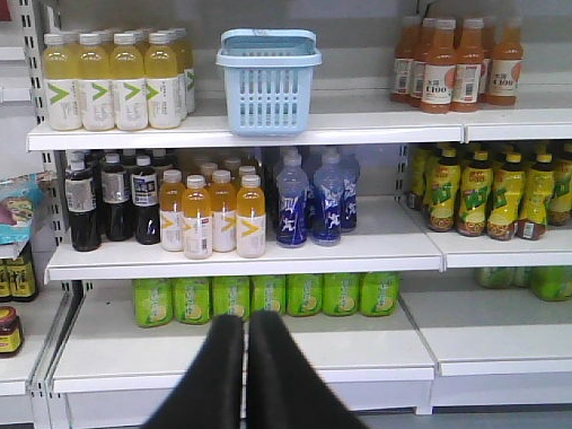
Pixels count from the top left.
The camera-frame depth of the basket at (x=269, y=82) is 1041 mm.
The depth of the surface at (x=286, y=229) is 1292 mm.
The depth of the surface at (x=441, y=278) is 1696 mm.
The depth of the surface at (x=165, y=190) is 1220 mm.
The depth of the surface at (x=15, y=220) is 1182 mm.
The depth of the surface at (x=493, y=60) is 1348 mm.
